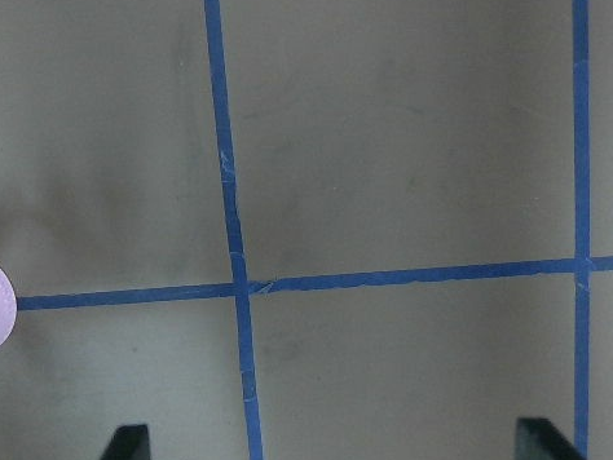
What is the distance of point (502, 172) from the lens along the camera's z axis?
411 mm

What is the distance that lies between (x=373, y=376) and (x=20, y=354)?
0.260 m

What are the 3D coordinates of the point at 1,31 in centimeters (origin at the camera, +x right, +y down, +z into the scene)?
(-20.4, -13.3, 39.4)

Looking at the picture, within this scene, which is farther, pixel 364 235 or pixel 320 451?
pixel 320 451

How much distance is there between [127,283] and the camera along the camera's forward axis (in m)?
0.427

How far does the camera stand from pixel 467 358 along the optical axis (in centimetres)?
43.7

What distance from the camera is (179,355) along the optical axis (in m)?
0.437

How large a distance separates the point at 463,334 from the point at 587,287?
91mm

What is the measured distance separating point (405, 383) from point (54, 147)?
29.9 centimetres

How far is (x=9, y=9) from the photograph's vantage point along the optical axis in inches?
15.39

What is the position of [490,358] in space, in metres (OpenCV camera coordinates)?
(0.131, 0.092, 0.437)

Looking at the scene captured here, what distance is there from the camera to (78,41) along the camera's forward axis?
1.296ft

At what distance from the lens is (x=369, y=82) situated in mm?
400

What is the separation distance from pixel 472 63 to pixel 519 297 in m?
0.165

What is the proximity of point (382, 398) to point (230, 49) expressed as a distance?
269mm

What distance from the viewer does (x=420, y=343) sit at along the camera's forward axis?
17.12 inches

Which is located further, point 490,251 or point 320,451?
point 320,451

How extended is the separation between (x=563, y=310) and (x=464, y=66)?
184 millimetres

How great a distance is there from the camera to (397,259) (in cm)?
42.3

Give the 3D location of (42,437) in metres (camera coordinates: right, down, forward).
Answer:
(-0.200, 0.157, 0.450)
